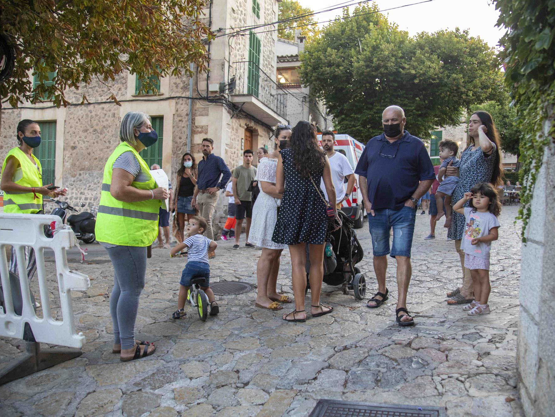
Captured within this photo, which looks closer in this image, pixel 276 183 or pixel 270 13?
pixel 276 183

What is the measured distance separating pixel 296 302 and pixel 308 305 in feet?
1.79

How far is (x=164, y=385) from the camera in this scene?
10.3 feet

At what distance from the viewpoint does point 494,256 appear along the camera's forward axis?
7.00m

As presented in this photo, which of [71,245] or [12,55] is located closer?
[71,245]

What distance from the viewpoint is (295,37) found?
1268 inches

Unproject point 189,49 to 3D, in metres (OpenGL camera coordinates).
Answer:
(-1.40, 2.51, -7.42)

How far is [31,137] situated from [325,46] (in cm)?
2151

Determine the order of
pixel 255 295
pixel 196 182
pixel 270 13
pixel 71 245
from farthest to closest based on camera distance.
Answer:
pixel 270 13, pixel 196 182, pixel 255 295, pixel 71 245

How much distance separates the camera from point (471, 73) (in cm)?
2249

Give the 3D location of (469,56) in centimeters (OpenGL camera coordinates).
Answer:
(959, 759, -2299)

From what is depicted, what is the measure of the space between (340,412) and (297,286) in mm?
1761

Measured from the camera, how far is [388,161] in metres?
4.44

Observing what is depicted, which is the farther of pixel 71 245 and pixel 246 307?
pixel 246 307

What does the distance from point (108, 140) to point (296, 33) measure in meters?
20.8

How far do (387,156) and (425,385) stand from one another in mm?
2264

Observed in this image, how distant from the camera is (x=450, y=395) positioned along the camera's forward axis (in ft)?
8.91

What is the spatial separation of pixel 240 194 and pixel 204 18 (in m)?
7.04

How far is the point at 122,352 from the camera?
357cm

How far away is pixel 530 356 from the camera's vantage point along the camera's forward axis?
232 centimetres

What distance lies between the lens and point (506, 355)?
10.4ft

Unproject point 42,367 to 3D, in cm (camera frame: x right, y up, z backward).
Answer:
(-171, -115, -342)

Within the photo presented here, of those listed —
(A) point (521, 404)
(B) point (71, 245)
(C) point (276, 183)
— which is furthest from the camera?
(C) point (276, 183)
